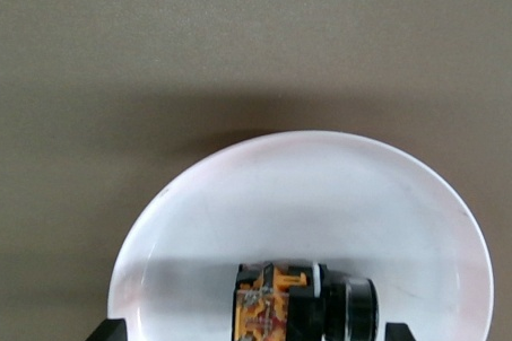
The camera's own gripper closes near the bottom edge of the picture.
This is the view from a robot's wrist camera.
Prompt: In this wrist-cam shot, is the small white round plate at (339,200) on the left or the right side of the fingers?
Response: right

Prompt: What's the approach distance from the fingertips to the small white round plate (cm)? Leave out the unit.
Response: 5.2

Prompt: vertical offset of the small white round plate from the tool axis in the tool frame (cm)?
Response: up 4.1

